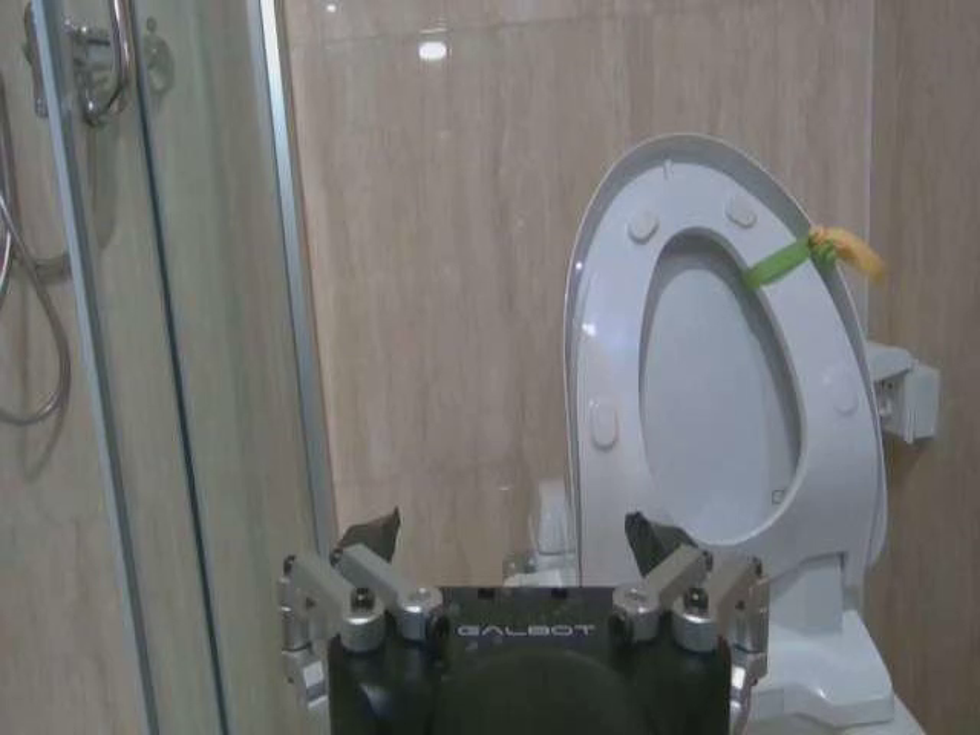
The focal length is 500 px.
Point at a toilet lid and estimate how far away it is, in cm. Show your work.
Pixel: (723, 398)
Endpoints: (567, 369), (862, 353)
Apparent span = √((862 − 567)² + (369 − 353)²) = 295 px
Actual span ≈ 36.7 cm
Depth = focal length × actual span ÷ apparent span = 500 × 36.7 ÷ 295 = 62.2 cm
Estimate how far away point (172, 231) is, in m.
0.606
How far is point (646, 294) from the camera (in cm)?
62.8
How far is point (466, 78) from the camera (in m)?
0.870
